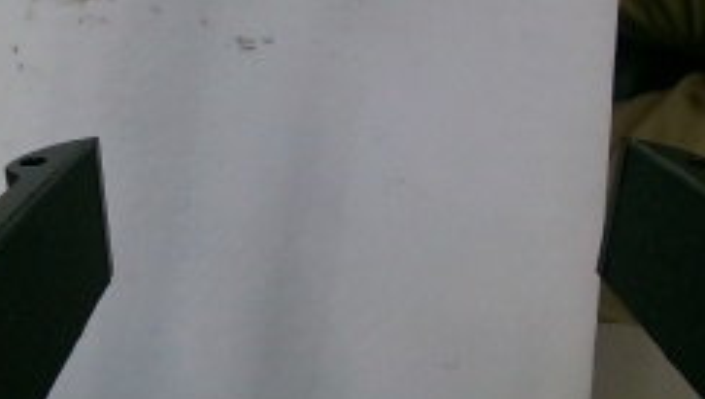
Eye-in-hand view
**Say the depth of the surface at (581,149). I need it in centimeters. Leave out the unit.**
28.3

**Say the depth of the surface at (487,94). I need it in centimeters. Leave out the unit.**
28.0

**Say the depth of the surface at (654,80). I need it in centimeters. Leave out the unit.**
50.7

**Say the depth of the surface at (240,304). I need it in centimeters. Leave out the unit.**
27.3

